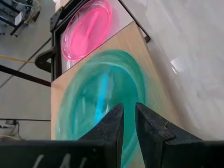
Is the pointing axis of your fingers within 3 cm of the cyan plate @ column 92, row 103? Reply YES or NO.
NO.

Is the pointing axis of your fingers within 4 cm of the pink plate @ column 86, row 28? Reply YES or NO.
NO.

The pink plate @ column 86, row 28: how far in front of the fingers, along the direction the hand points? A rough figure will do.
29 cm.

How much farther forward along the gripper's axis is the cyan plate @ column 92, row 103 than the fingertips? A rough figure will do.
10 cm.

